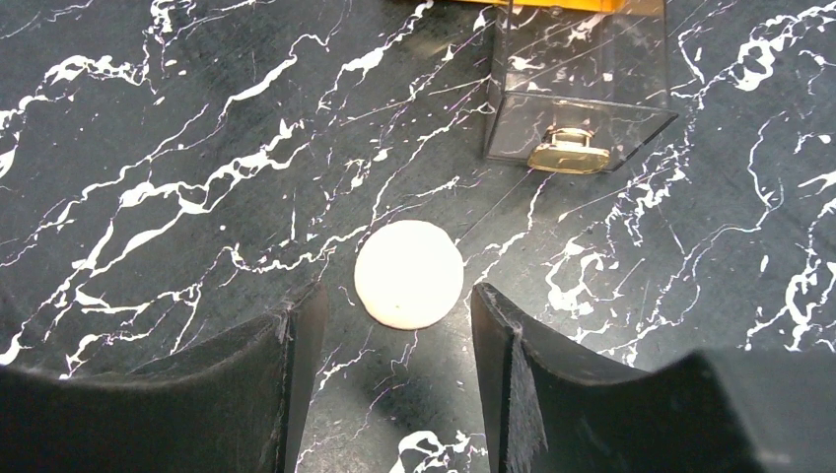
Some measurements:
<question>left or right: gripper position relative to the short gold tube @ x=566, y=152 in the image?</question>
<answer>left</answer>
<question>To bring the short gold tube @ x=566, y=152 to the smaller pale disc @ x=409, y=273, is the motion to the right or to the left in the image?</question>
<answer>left</answer>
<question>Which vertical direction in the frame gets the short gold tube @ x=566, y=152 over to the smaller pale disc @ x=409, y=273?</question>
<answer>down</answer>
